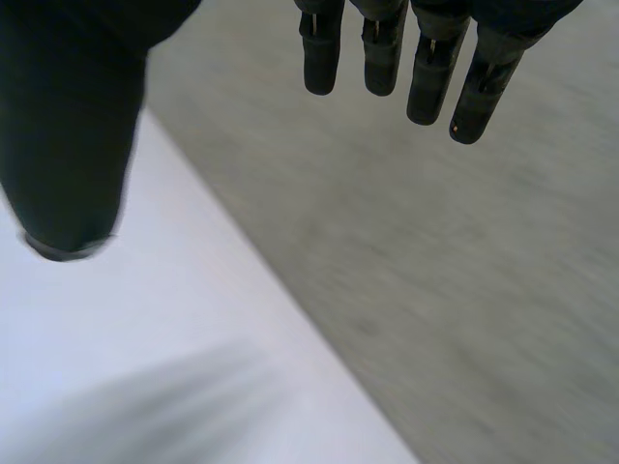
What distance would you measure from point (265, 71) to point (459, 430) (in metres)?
0.664

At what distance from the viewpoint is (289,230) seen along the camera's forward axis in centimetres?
65.9

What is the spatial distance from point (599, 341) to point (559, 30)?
0.417 metres

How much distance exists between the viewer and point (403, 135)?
590mm

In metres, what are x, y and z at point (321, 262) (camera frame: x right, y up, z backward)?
(0.026, -0.056, -0.633)

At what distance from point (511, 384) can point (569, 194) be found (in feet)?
0.876

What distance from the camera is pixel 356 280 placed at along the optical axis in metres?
0.608

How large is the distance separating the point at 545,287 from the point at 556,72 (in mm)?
291

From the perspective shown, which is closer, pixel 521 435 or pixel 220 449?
pixel 220 449

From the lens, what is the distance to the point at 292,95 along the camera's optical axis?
0.669m

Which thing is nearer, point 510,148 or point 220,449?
point 220,449

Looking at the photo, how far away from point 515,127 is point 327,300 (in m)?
0.378

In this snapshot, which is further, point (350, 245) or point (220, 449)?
point (350, 245)

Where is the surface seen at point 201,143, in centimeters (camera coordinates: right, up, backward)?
(-20.3, 16.6, -74.1)

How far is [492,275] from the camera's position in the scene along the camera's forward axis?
532mm

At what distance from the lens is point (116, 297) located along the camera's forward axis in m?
0.371

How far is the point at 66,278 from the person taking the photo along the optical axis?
0.346m

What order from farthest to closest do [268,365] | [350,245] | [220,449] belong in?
[350,245], [268,365], [220,449]

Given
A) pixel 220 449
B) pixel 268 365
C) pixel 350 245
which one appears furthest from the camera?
pixel 350 245

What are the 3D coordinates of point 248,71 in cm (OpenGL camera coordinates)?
(-10.8, 29.4, -70.7)

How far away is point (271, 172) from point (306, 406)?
1.269ft

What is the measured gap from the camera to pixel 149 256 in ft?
1.502

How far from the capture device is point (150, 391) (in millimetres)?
325
